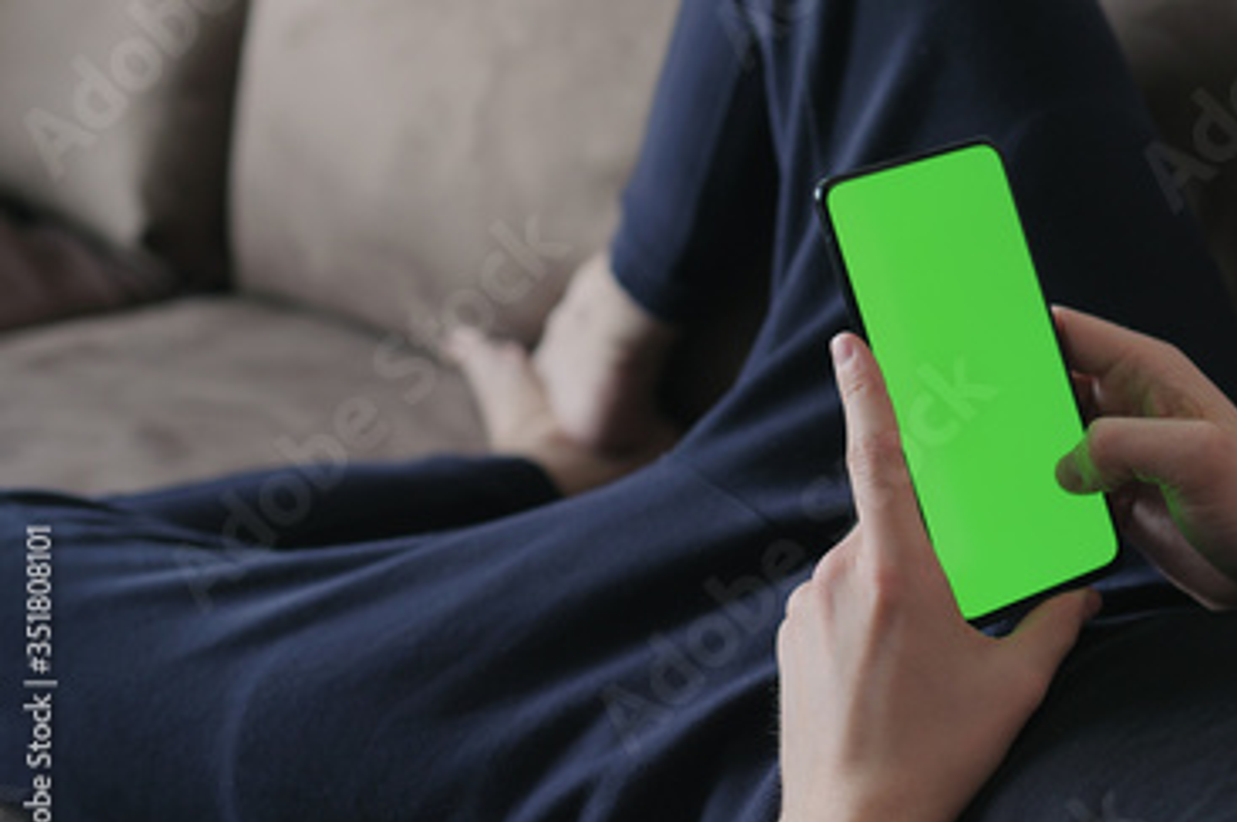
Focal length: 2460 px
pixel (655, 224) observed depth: 43.1 inches
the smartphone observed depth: 31.6 inches
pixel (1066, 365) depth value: 32.2 inches
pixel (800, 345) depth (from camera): 36.7 inches
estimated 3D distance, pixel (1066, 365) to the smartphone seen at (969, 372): 1.5 inches
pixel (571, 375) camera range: 47.1 inches
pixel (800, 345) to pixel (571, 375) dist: 11.4 inches
